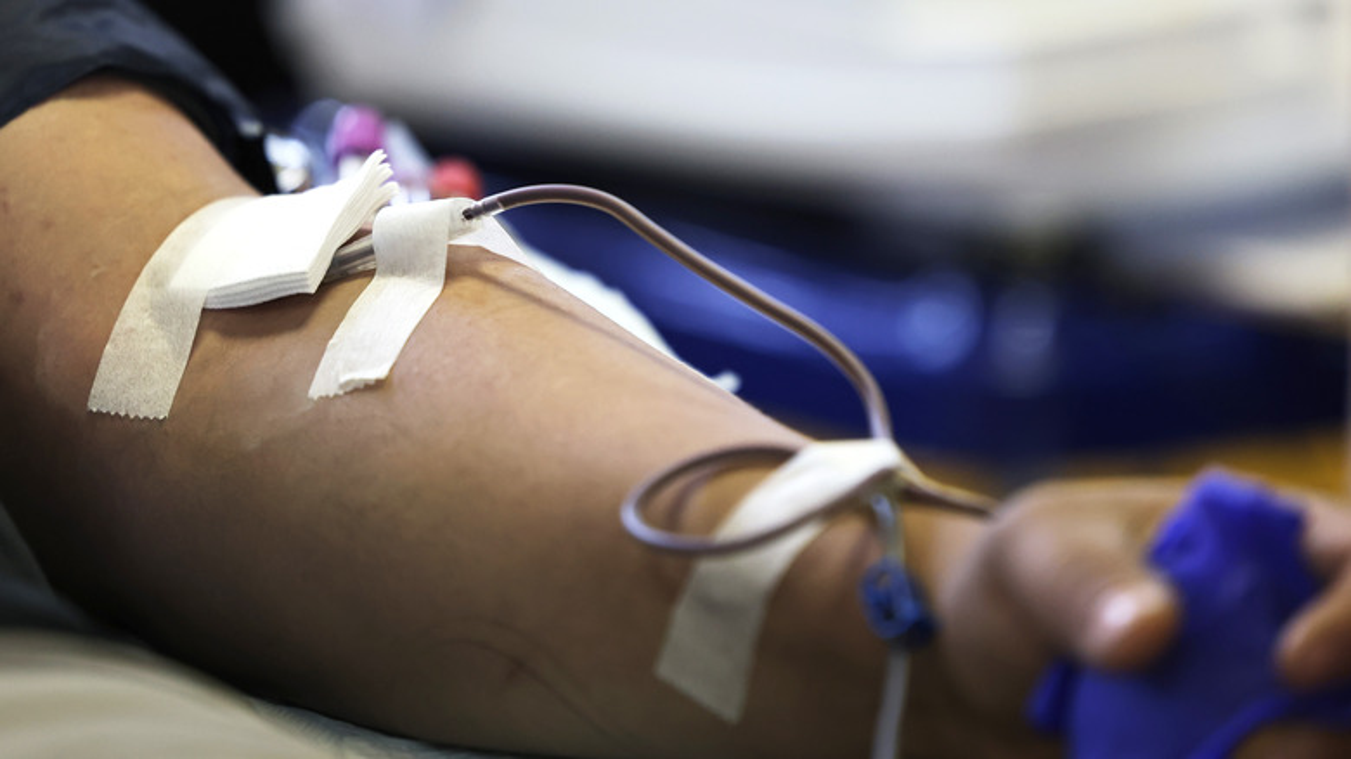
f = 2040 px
The camera is separated from the surgical tape on arm seen at <224, 278> by 52 centimetres.
In this image, the depth of the blue plastic clip seen at <896, 605> is roughly 48 centimetres.
The range from the camera to the white adhesive tape seen at <757, 572> is 49 centimetres.
